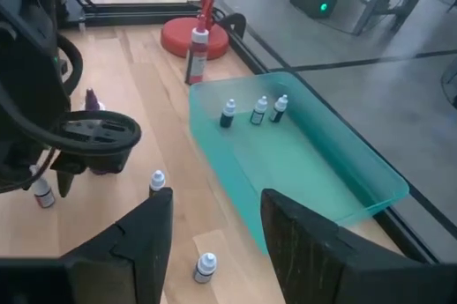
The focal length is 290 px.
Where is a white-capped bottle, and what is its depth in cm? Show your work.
Position in the image: (280, 106)
Edges: (272, 120), (286, 95)
Size in the image = √((286 − 272)² + (120 − 95)²) = 29 px
True size ≈ 4.6 cm
Distance = focal length × true size ÷ size in the image = 290 × 4.6 ÷ 29 = 46.0 cm
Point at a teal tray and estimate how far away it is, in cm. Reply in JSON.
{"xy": [302, 157], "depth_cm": 43.6}
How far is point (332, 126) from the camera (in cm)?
41.2
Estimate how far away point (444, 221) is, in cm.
143.8
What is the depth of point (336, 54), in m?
2.551
